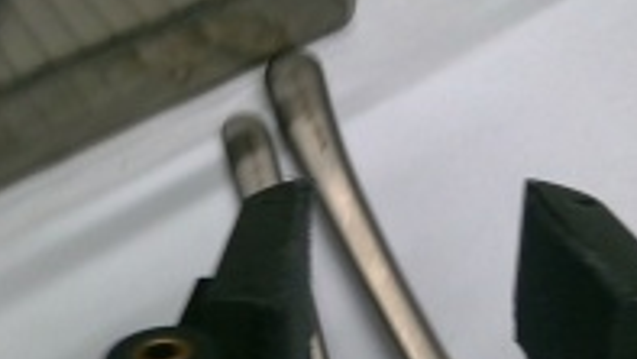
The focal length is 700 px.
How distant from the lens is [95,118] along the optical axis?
0.188 m

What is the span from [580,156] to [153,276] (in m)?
0.124

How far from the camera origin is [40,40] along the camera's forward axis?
8.39 inches

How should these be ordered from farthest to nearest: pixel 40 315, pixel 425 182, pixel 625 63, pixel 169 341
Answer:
pixel 625 63 > pixel 425 182 > pixel 40 315 > pixel 169 341

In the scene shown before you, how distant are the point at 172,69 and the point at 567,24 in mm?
132

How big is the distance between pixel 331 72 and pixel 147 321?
94 mm

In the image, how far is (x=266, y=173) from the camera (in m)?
0.190

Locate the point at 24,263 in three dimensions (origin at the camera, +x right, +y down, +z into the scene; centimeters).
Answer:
(-7.2, 2.1, 17.5)

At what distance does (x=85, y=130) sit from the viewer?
0.624ft

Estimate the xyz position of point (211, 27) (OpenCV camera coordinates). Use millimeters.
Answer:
(-28, -41, 191)

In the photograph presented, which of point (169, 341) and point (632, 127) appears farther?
point (632, 127)

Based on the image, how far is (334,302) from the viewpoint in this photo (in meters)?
0.171

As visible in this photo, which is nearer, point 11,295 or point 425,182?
point 11,295

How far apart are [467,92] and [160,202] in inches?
3.81

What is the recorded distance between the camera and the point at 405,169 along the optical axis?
0.196 m

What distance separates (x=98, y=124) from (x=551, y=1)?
15.5 cm

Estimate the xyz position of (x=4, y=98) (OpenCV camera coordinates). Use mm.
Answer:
(-73, -19, 167)

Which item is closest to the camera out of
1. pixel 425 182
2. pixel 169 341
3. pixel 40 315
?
pixel 169 341

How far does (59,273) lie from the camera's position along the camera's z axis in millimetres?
174

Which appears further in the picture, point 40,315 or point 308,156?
point 308,156

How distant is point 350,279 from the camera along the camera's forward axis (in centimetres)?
17.5

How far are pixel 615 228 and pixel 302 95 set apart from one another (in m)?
0.130

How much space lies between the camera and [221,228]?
183 millimetres
